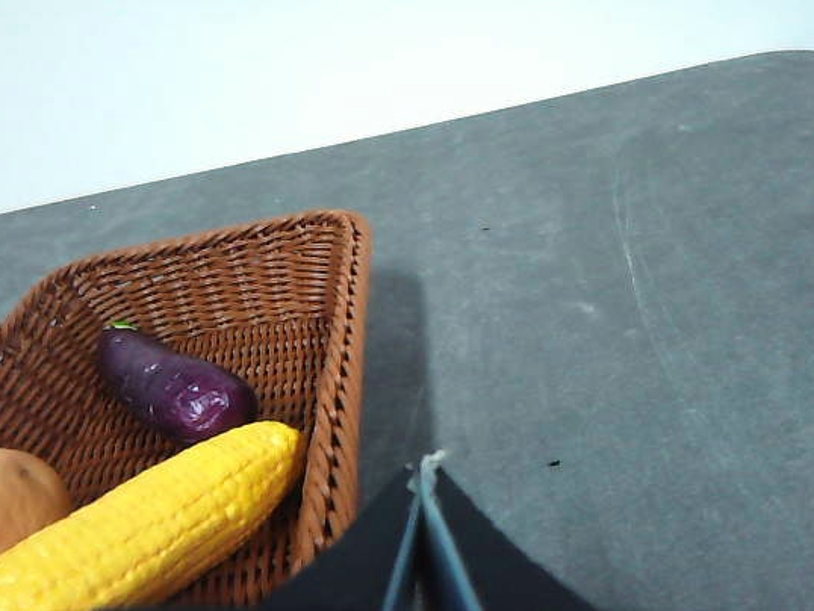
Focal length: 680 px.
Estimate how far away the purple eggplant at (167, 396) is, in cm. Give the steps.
Actual size ≈ 3.4 cm
Edges: (154, 426), (187, 355)
Apparent size = √((187 − 154)² + (426 − 355)²) = 78 px
Distance = focal length × actual size / apparent size = 680 × 3.4 / 78 = 29.6 cm
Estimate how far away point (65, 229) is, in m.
0.65
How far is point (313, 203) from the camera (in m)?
0.59
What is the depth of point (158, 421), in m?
0.29
